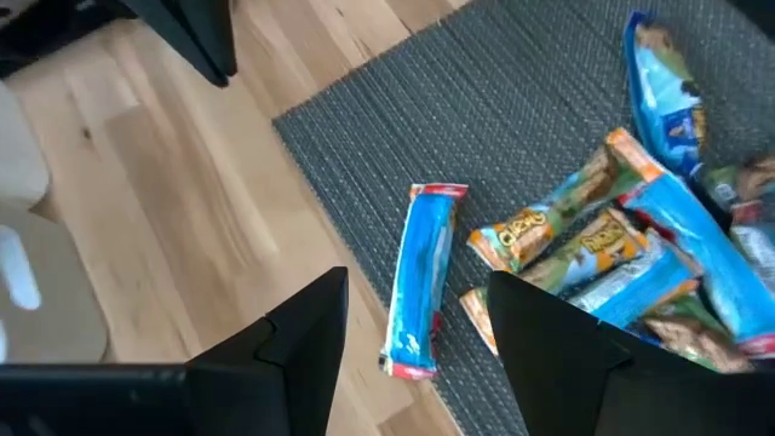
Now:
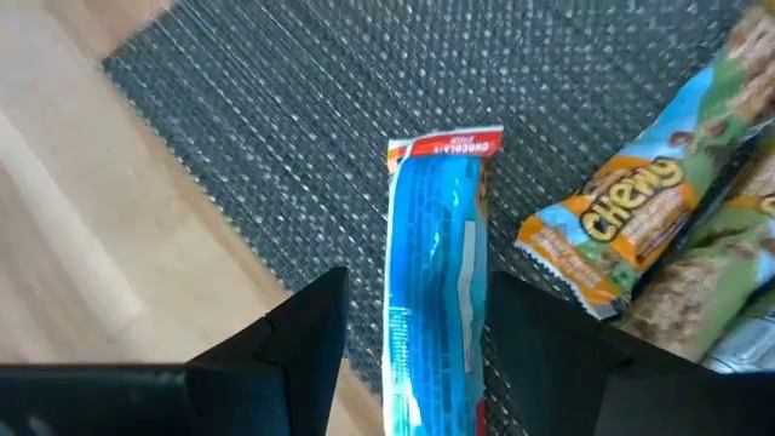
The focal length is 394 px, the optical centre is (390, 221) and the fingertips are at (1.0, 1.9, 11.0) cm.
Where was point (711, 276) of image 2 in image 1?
[549, 267]
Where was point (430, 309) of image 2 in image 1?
[418, 265]
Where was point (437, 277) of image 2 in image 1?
[424, 250]
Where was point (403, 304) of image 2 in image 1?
[407, 260]
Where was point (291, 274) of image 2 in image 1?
[353, 242]
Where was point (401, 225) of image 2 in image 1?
[411, 225]
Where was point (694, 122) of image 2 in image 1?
[558, 197]
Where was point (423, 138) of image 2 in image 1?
[429, 185]
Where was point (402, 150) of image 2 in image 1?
[418, 189]
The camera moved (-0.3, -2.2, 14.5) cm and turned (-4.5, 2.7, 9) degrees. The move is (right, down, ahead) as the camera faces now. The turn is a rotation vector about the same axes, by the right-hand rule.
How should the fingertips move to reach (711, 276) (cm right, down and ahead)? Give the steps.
Same point in image 1: (549, 267)
Lens distortion: small
Without the rotation = (549, 267) rotated by (4.5, -2.7, -9) degrees = (530, 212)
Disparity in x = 530 - 711 = -181 px
Pixels from centre = 530 - 390 = 140 px
Depth = (focal length * move right - pixels from centre * move ahead) / disparity = (394 * (-0.3) - 140 * 14.5) / (-181) = (-118.2 - 2030) / (-181) = -2148.2 / (-181) = 11.9 cm
Right of the camera = (x - centre x) * depth / focal length = (711 - 390) * 11.9 / 394 = 9.7 cm
Down from the camera = (y - centre y) * depth / focal length = (276 - 221) * 11.9 / 394 = 1.7 cm
From the fingertips = (right, down, depth) - fingertips = (9.7, 1.7, 11.9) - (1.0, 1.9, 11.0) = (8.7, -0.2, 0.9) cm
Between the fingers? no
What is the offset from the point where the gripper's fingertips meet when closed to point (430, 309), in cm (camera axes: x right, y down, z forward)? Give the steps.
Same point in image 1: (418, 265)
Lens distortion: small
Without the rotation = (418, 265) rotated by (4.5, -2.7, -9) degrees = (403, 231)
Disparity in y = 231 - 309 = -78 px
Pixels from centre = 231 - 221 = 10 px
Depth = (focal length * move down - pixels from centre * move ahead) / disparity = (394 * (-2.2) - 10 * 14.5) / (-78) = (-866.8 - 145) / (-78) = -1011.8 / (-78) = 13.0 cm
Right of the camera = (x - centre x) * depth / focal length = (430 - 390) * 13.0 / 394 = 1.3 cm
Down from the camera = (y - centre y) * depth / focal length = (309 - 221) * 13.0 / 394 = 2.9 cm
From the fingertips = (right, down, depth) - fingertips = (1.3, 2.9, 13.0) - (1.0, 1.9, 11.0) = (0.3, 1.0, 2.0) cm
Between the fingers? maybe
